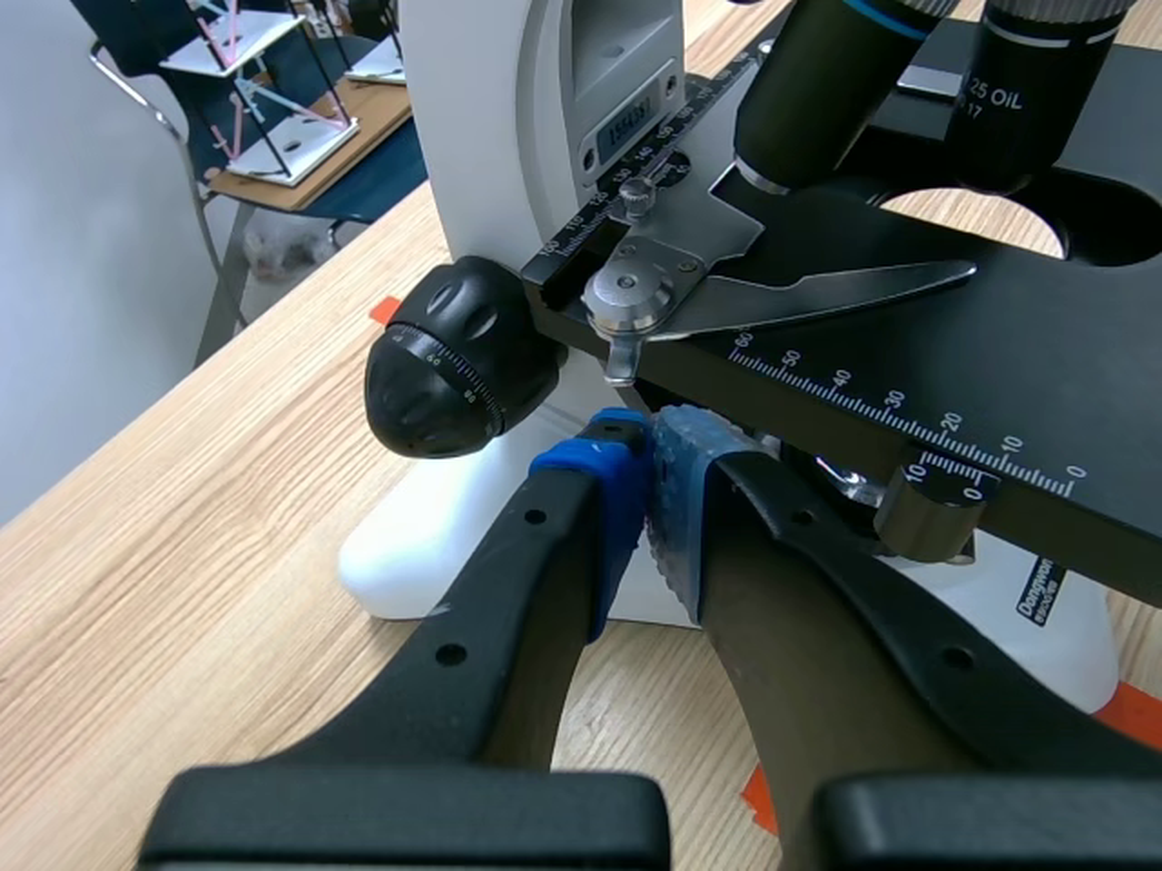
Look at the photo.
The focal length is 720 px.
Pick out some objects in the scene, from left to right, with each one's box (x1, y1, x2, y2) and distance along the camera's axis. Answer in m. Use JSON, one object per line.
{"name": "metal chair", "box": [73, 0, 427, 365], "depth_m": 0.940}
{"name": "wooden board", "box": [209, 80, 410, 212], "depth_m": 1.130}
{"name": "white microscope", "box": [340, 0, 1118, 711], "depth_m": 0.173}

